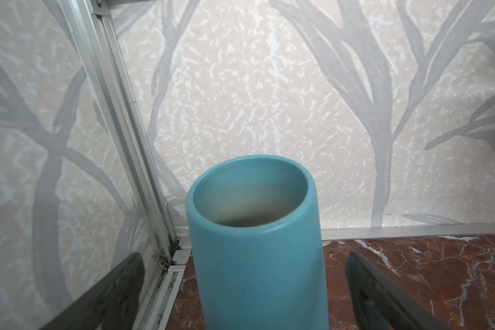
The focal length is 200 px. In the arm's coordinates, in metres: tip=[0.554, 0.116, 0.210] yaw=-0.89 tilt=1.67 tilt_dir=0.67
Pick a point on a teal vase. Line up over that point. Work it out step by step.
Teal vase: at (257, 265)
Going straight down, the gripper lands at: (243, 265)
Error right in the image ≈ 0.007 m
Error up in the image ≈ -0.004 m
Image right, in the arm's axes = (cos(yaw), sin(yaw)) = (cos(-0.89), sin(-0.89)) = (0.629, -0.777)
Image up, in the arm's axes = (-sin(yaw), cos(yaw)) = (0.777, 0.629)
Move = error right × image right + error up × image up = 0.007 × (0.629, -0.777) + (-0.004) × (0.777, 0.629) = (0.001, -0.008) m
Goal = tip + move = (0.554, 0.116) + (0.001, -0.008) = (0.555, 0.108) m
Length of the move = √(0.001² + (-0.008)²) = 0.008 m
Lined up before moving (within 0.02 m)? 0.008 < 0.02, so yes
